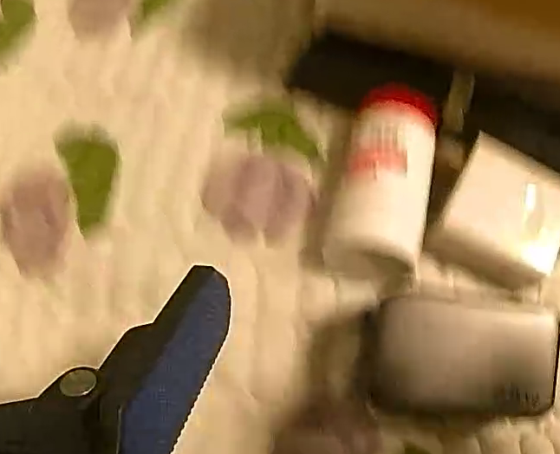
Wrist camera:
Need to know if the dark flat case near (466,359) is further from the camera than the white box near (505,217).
No
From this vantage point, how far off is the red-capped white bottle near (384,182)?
I'd say 0.201 meters.
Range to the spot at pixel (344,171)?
The camera is 0.215 meters from the spot at pixel (344,171).
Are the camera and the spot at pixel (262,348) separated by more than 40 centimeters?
No
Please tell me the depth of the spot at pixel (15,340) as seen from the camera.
Approximately 0.205 meters.
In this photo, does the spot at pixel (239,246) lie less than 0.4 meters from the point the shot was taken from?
Yes
